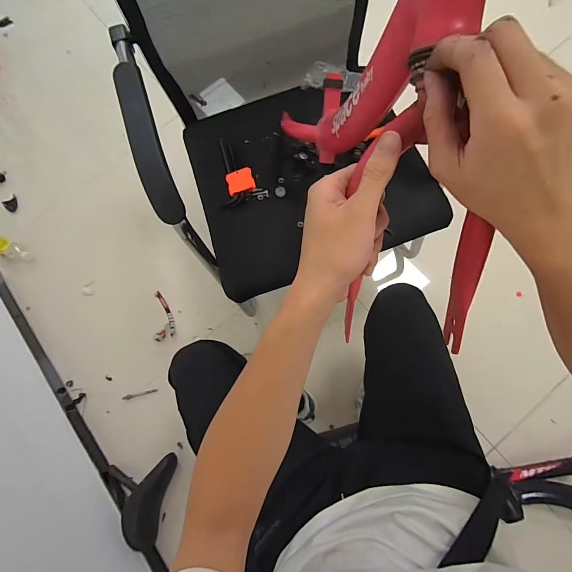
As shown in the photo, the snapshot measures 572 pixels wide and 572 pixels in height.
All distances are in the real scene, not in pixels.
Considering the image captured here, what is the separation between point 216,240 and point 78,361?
0.79 m

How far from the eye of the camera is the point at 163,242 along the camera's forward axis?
1112 millimetres

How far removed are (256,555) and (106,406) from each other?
2.627ft

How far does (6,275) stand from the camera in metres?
1.24

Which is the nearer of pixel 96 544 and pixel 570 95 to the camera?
pixel 570 95

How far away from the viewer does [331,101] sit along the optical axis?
49.1cm

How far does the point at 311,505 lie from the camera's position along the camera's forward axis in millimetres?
474

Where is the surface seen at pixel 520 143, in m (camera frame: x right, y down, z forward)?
(0.129, -0.078, 0.172)

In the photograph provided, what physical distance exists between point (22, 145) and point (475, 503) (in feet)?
6.35

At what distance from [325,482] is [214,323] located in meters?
0.72

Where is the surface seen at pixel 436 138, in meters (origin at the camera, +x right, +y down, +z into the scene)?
(0.102, -0.100, 0.214)

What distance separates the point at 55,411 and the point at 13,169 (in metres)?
1.01

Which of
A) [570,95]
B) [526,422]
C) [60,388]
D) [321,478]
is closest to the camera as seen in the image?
[570,95]

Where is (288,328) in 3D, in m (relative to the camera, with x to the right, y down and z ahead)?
(0.003, 0.033, 0.257)

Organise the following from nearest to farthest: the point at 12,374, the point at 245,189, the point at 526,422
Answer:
the point at 245,189
the point at 526,422
the point at 12,374

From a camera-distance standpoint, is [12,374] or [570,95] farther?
[12,374]

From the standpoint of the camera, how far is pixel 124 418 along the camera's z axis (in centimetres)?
105.4

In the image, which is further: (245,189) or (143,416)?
(143,416)

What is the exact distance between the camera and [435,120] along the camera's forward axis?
212 millimetres

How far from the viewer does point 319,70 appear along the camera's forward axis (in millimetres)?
715

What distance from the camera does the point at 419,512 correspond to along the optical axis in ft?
1.37

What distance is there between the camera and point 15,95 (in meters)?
1.51

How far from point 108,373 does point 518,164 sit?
121.8cm
